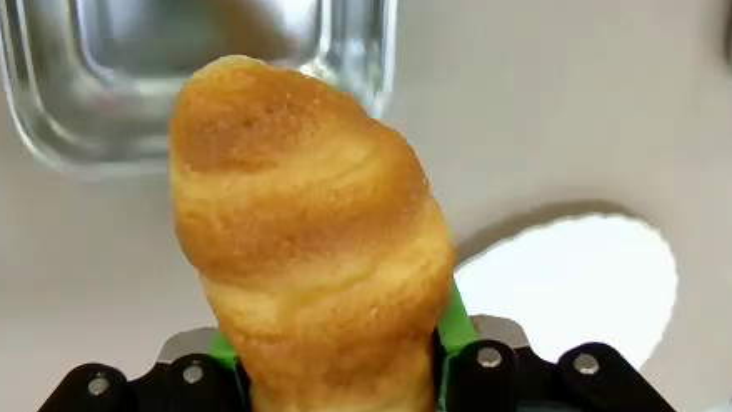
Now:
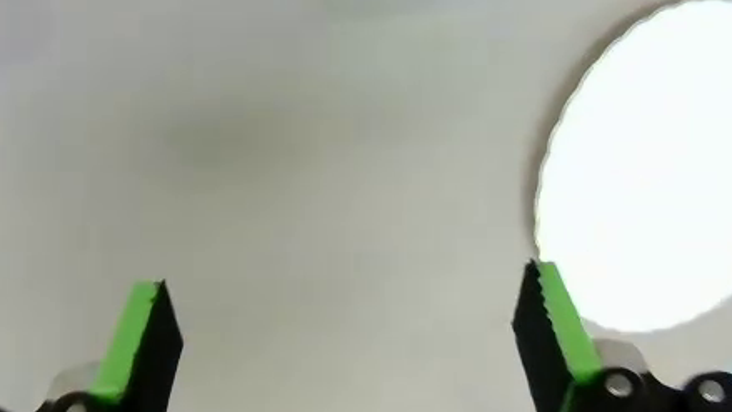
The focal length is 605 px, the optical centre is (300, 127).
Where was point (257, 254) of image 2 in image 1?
hidden
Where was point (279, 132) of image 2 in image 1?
[113, 309]
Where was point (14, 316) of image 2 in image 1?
out of view
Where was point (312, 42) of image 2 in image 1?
[147, 240]
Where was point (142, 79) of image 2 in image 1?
out of view
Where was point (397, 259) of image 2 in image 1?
hidden
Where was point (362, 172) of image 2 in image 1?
hidden
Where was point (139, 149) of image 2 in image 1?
out of view
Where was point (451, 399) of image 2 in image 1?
out of view
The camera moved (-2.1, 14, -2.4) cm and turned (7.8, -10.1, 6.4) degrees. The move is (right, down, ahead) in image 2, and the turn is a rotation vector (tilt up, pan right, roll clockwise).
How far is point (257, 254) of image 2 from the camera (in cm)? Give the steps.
Same point in image 1: hidden, so can't triangulate
Depth by eye ≈ 33.8 cm
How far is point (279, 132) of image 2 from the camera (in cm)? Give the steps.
Same point in image 1: (113, 309)
Lens distortion: too large to triangulate
Depth by eye ≈ 31.6 cm
